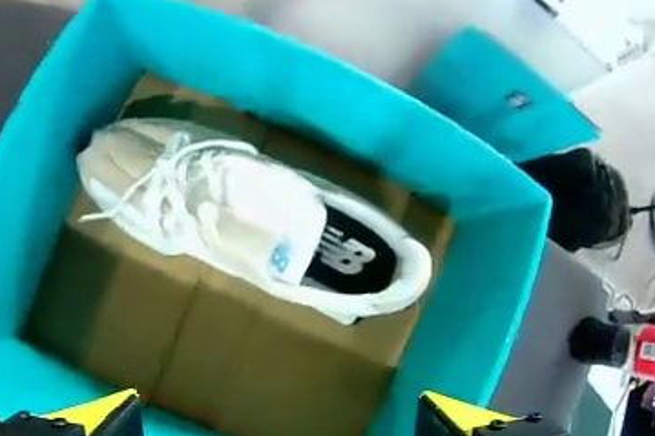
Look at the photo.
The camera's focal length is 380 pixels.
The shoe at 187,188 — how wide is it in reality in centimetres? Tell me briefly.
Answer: I'd say 8.0 centimeters.
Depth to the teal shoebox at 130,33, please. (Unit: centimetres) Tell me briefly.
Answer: The depth is 26.1 centimeters.
